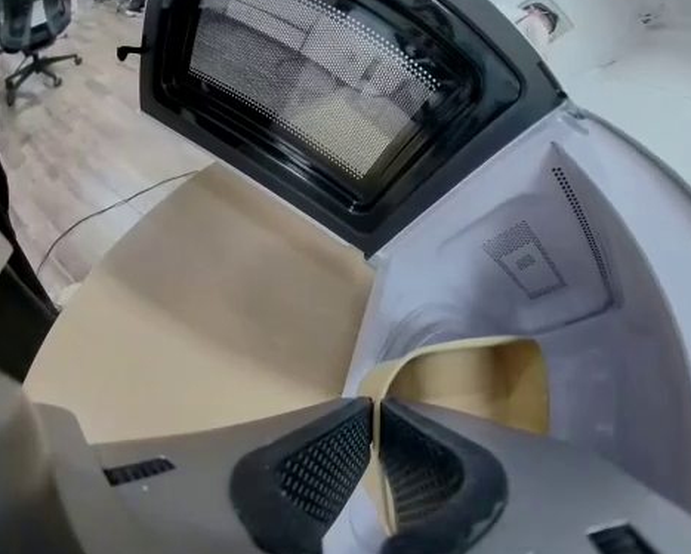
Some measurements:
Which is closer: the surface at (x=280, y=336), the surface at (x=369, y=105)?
the surface at (x=369, y=105)

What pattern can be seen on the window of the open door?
It has a mesh of many small dots or holes.

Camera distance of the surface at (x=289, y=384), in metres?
0.178 metres

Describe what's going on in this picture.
A gripper with two dark textured fingers is holding the edge of a yellowish container in the opening of a microwave. The microwave's black-framed door is swung open above a tan surface. In the background there is a pale wood-look floor with an office chair on it.

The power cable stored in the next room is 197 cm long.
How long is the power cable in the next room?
197 cm

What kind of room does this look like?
An indoor office or lab space

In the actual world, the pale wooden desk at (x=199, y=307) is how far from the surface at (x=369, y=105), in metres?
0.211 metres

